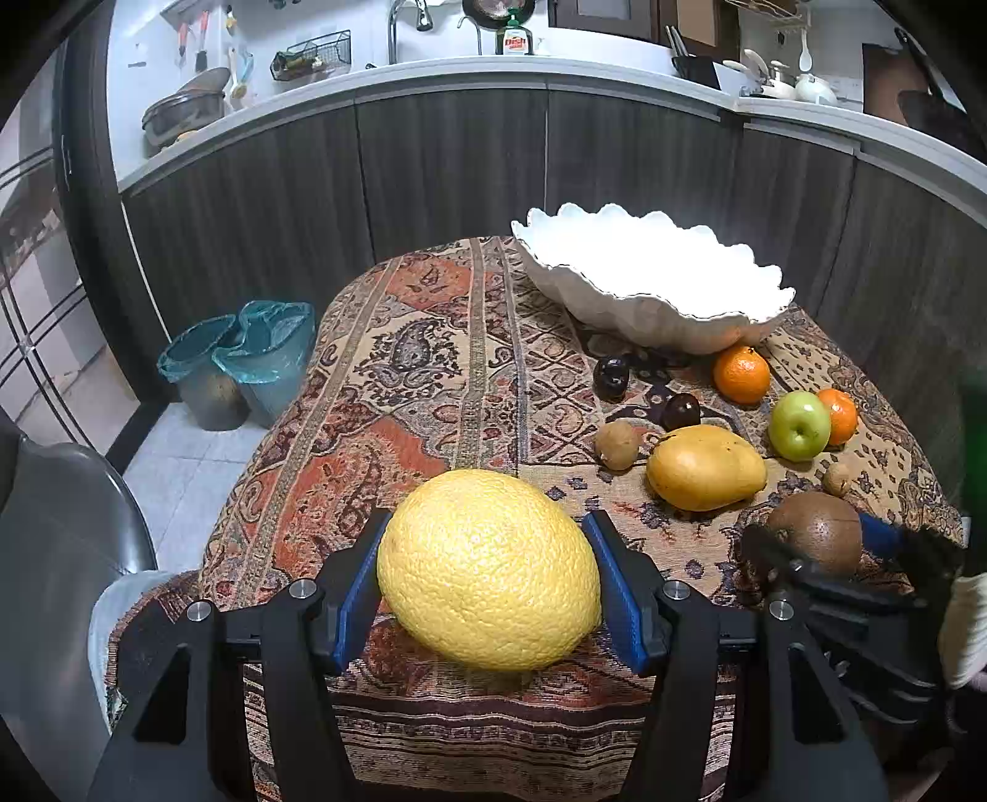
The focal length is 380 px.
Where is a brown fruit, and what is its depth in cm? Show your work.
Pixel: (618, 441)
Endpoints: (600, 427), (634, 462)
Apparent size = sqrt((634 - 600)^2 + (462 - 427)^2) = 49 px
Actual size ≈ 2.6 cm
Depth = focal length * actual size / apparent size = 380 * 2.6 / 49 = 20.2 cm
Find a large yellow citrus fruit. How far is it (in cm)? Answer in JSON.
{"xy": [485, 569], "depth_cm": 7.6}
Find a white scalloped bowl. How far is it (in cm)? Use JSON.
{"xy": [649, 279], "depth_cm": 38.3}
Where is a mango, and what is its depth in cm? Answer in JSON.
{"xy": [701, 469], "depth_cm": 16.1}
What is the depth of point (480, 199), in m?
0.720
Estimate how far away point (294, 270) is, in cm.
83.2
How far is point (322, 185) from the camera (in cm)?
68.2
